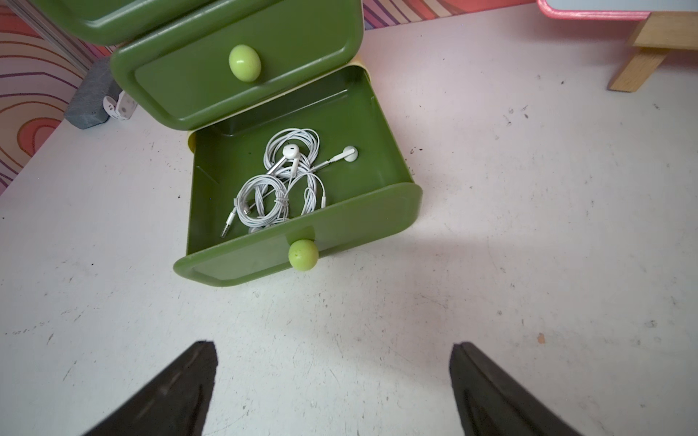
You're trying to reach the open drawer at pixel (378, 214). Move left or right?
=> right
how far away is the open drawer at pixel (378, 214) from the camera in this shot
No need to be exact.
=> 18 cm
